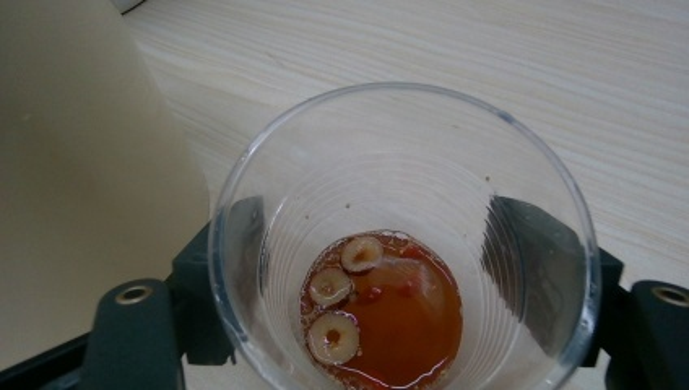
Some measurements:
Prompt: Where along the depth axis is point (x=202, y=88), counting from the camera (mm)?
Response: Depth: 231 mm.

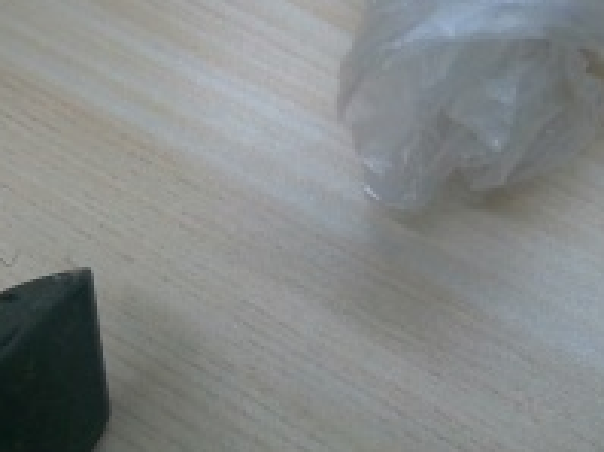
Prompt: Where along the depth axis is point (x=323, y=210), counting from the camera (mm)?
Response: Depth: 114 mm.

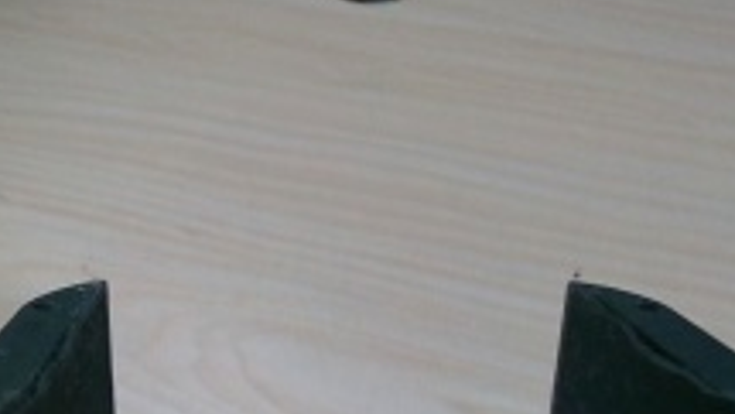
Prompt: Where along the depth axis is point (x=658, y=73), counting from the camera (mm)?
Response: Depth: 358 mm.

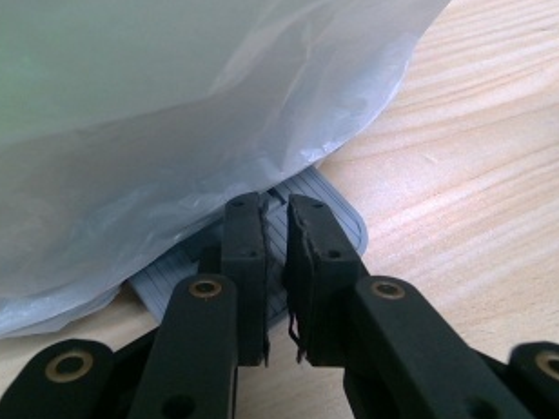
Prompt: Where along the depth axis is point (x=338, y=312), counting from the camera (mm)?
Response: Depth: 77 mm.

